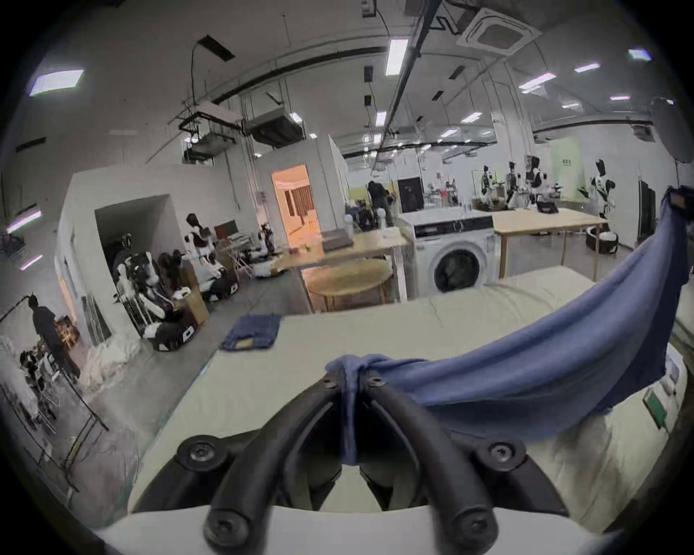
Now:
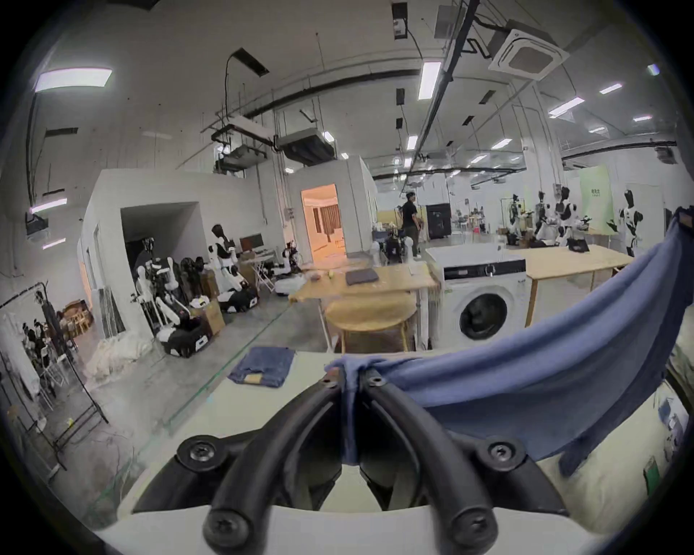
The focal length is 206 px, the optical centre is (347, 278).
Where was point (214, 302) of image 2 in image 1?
[195, 292]
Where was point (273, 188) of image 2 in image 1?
[244, 173]
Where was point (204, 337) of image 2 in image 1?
[190, 328]
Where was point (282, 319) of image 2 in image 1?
[264, 301]
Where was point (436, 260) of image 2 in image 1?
[407, 221]
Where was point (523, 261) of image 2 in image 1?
[489, 218]
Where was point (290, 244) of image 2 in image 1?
[264, 226]
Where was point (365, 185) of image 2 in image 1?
[336, 164]
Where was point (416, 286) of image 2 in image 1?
[389, 246]
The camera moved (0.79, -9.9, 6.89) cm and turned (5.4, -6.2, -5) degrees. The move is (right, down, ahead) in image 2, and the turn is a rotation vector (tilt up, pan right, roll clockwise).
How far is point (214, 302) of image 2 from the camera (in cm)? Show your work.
Match in image 1: (195, 292)
Lens distortion: too large to triangulate
Depth: about 254.6 cm
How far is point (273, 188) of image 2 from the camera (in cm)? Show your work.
Match in image 1: (244, 173)
Lens distortion: too large to triangulate
Depth: about 526.1 cm
